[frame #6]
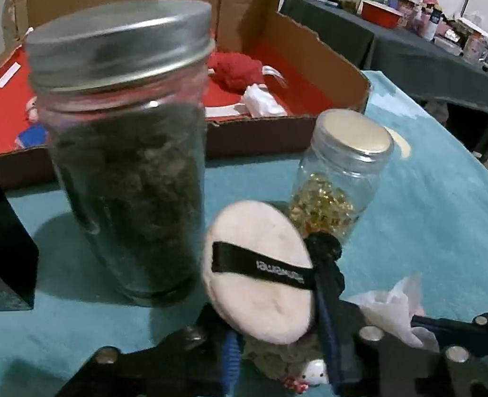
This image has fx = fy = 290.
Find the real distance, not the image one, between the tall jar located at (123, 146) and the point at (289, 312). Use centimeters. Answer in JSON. {"value_cm": 7.1}
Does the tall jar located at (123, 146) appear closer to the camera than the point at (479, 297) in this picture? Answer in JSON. {"value": true}
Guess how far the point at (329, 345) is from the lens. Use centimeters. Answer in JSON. {"value_cm": 7.6}
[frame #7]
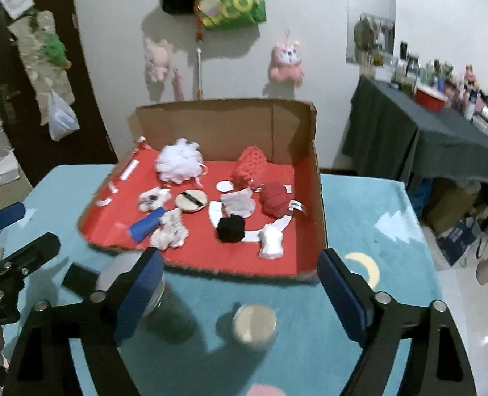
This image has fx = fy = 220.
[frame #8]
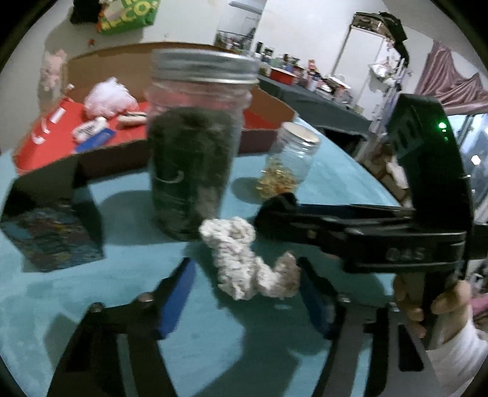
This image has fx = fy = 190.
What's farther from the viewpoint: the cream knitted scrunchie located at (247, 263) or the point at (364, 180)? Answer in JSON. {"value": "point at (364, 180)"}
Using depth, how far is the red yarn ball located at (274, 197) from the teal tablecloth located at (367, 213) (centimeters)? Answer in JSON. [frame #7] {"value_cm": 16.9}
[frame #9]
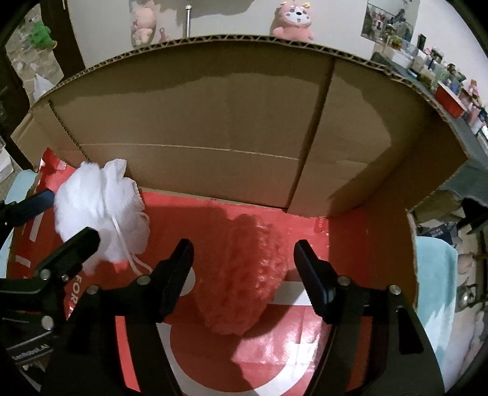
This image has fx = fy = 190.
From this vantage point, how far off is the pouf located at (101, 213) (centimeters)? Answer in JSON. {"value_cm": 12.1}
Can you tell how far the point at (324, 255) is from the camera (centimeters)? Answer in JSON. {"value_cm": 14.8}
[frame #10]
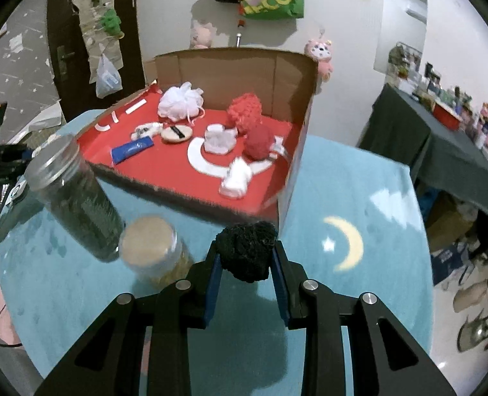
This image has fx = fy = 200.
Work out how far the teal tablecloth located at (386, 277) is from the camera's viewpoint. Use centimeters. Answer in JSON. {"value_cm": 15.5}
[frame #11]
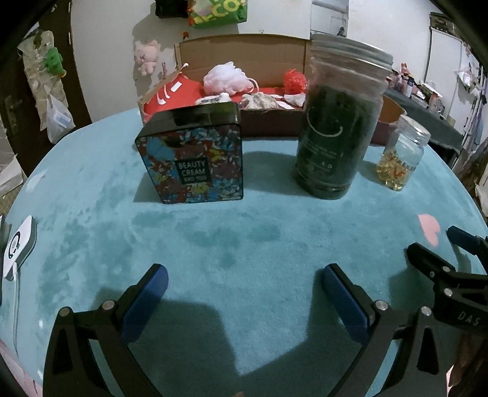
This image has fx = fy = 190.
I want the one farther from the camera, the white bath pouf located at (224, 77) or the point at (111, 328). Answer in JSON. {"value": "white bath pouf located at (224, 77)"}
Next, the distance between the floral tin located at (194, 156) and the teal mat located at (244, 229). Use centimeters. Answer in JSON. {"value_cm": 6.0}
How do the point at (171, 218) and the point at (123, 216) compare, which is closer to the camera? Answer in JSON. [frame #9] {"value": "point at (123, 216)"}
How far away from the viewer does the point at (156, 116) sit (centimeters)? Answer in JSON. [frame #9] {"value_cm": 9.9}
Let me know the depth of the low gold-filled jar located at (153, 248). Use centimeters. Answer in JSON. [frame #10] {"value_cm": 10.2}
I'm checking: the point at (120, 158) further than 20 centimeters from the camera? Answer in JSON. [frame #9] {"value": false}
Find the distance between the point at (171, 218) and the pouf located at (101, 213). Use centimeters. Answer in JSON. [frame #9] {"value_cm": 6.7}
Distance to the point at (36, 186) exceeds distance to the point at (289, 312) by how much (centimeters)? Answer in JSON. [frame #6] {"value_cm": 8.9}
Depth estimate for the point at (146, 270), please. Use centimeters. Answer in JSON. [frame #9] {"value_cm": 14.1}
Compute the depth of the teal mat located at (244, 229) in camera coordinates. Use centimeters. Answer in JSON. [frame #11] {"value_cm": 13.0}
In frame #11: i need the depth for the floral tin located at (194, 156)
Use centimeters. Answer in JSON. {"value_cm": 11.2}
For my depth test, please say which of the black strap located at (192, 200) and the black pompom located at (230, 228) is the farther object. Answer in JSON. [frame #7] {"value": "black strap"}
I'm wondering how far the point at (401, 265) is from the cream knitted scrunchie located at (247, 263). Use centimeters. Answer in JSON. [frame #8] {"value_cm": 9.1}
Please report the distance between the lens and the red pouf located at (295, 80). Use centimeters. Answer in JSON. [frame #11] {"value_cm": 28.6}
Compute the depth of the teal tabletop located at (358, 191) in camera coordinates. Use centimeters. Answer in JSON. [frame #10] {"value_cm": 24.1}
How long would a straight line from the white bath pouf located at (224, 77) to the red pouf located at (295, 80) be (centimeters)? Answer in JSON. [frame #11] {"value_cm": 13.5}
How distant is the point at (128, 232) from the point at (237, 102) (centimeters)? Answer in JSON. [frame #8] {"value_cm": 12.2}
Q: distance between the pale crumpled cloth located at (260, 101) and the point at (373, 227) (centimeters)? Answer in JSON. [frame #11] {"value_cm": 21.4}
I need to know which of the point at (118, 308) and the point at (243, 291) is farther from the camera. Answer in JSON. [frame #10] {"value": "point at (243, 291)"}
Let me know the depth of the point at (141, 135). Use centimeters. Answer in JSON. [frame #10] {"value_cm": 30.7}
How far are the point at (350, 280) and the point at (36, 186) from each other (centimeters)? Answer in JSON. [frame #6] {"value_cm": 22.7}
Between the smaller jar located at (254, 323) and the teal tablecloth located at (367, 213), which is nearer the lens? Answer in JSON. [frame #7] {"value": "smaller jar"}
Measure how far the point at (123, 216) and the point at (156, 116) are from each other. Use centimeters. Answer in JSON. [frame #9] {"value_cm": 9.0}
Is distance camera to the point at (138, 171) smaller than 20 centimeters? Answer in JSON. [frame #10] {"value": false}
